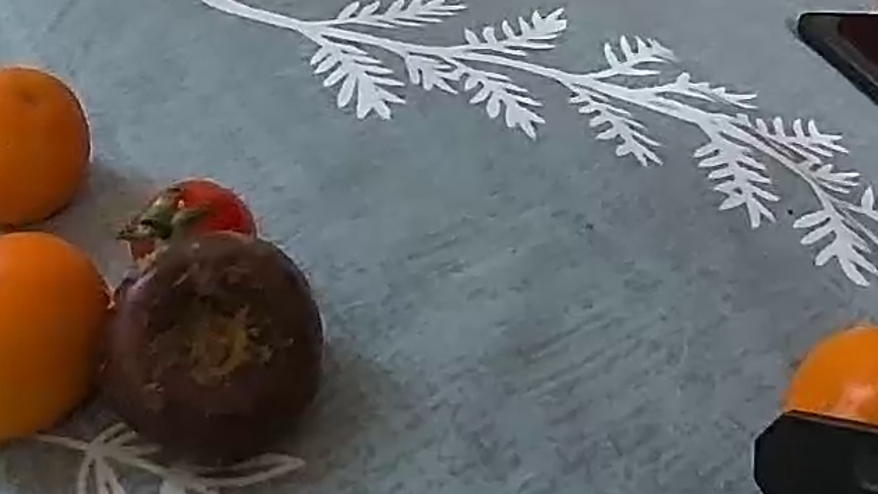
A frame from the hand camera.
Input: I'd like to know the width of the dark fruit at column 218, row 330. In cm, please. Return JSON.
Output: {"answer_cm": 4.0}
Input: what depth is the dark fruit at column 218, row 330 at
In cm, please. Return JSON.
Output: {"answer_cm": 15.1}
